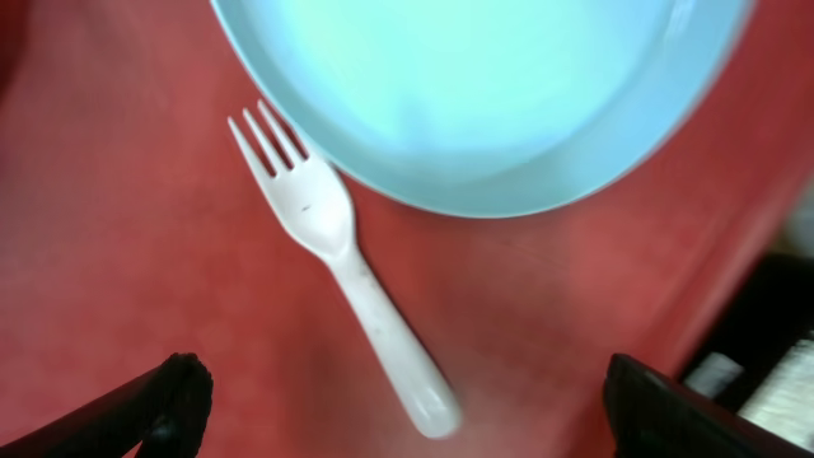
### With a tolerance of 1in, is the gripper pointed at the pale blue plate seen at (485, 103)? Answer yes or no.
No.

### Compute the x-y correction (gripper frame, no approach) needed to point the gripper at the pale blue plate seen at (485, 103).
Right 0.029m, up 0.048m.

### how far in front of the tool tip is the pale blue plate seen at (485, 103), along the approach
About 0.084m.

